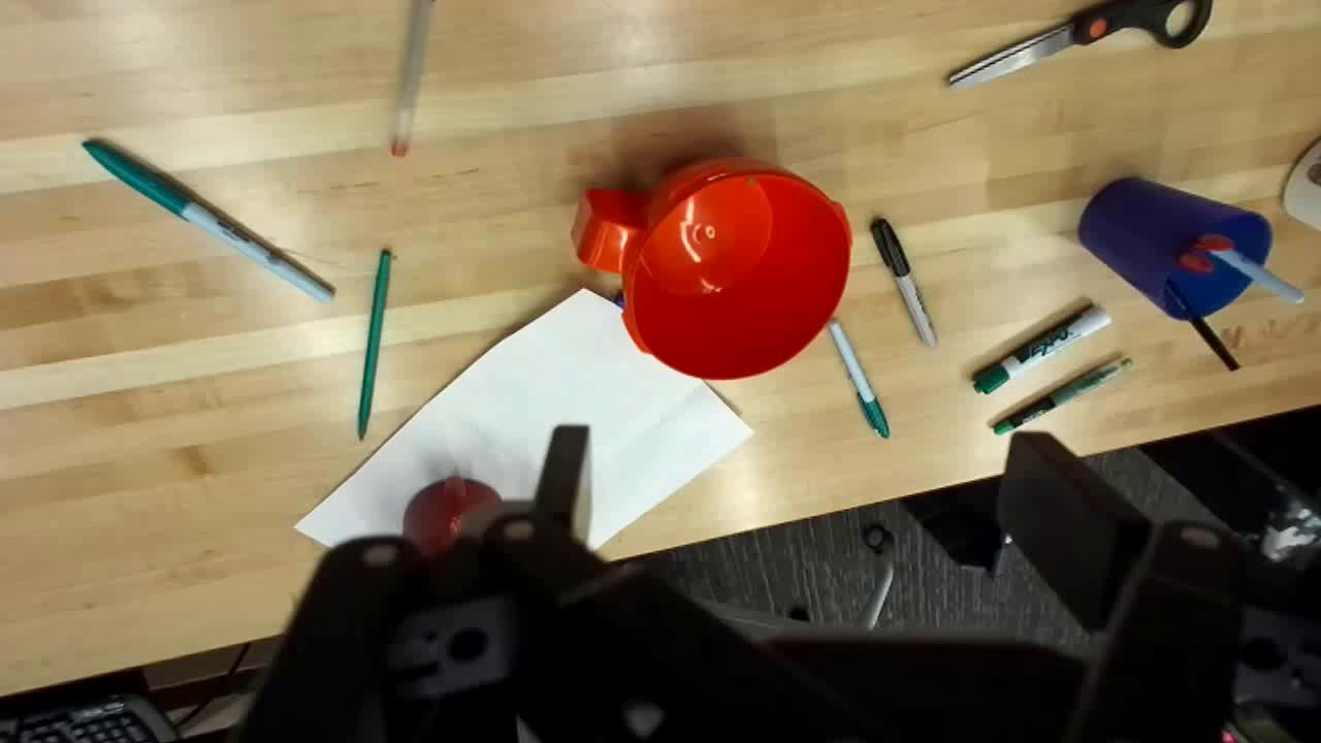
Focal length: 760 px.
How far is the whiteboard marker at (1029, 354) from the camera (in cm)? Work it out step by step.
True size ≈ 12.0 cm
Endpoints: (974, 386), (1105, 311)
Apparent size = √((1105 - 974)² + (386 - 311)²) = 151 px
Depth = focal length × true size / apparent size = 760 × 12.0 / 151 = 60.4 cm
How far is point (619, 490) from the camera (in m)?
0.611
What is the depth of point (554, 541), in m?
0.111
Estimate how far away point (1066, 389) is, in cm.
67.0
